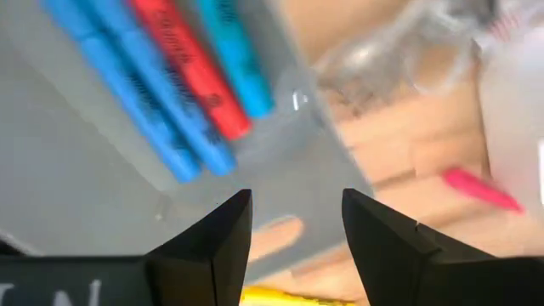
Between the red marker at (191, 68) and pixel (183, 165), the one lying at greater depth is pixel (183, 165).
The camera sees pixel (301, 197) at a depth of 21.3 cm.
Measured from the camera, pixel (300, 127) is 18.3 cm away.
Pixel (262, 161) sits 19.4 cm from the camera.
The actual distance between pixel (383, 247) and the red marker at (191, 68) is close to 12.3 cm.
